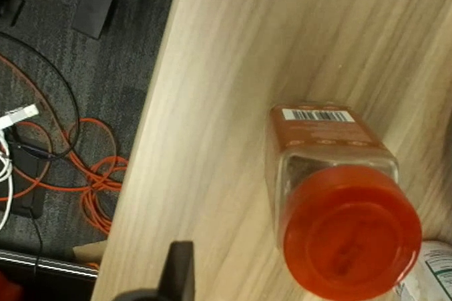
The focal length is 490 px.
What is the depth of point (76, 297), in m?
1.49
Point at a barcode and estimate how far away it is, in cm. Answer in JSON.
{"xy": [337, 116], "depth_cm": 21.5}
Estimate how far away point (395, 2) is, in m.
0.22
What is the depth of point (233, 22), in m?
0.23
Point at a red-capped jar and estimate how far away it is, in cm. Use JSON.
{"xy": [346, 219], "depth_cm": 14.9}
